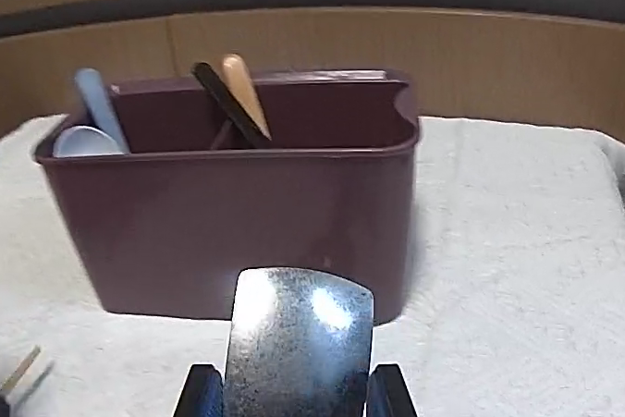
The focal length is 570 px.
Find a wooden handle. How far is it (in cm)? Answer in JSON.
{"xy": [247, 95], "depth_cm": 29.8}
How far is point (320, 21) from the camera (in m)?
0.467
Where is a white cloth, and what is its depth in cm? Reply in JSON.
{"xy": [529, 308], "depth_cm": 29.0}
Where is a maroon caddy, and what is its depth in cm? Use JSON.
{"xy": [242, 214], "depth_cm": 26.2}
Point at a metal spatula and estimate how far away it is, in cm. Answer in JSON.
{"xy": [298, 373], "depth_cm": 13.0}
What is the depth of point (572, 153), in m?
0.416
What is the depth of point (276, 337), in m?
0.134
